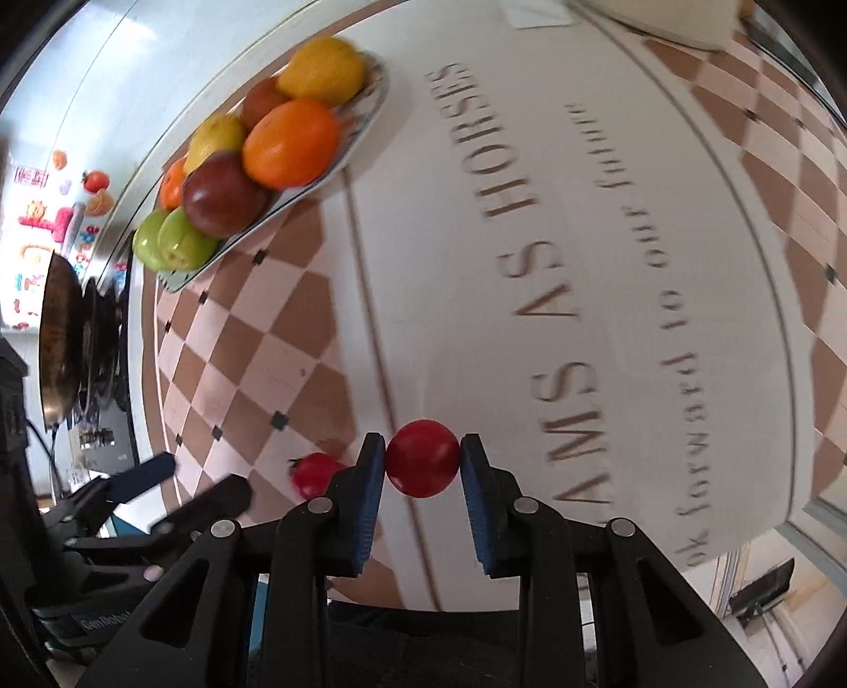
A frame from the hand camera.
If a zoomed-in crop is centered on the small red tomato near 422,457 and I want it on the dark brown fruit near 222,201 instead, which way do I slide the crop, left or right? Left
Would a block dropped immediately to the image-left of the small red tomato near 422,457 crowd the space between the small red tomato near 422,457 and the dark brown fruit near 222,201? Yes
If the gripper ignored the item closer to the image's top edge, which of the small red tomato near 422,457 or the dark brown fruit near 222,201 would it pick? The small red tomato
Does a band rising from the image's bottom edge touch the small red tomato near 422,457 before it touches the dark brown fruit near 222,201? Yes
